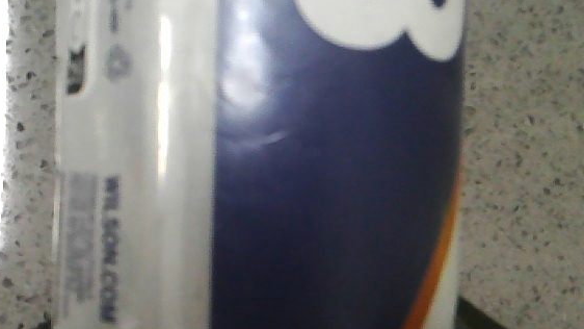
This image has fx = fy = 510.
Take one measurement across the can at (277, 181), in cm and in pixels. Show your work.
True size ≈ 5.9 cm
Edges: (61, 178), (456, 184)
Apparent size = sqrt((456 - 61)^2 + (184 - 178)^2) = 395 px
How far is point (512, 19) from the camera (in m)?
0.166
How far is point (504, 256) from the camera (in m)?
0.161
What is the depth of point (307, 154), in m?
0.065
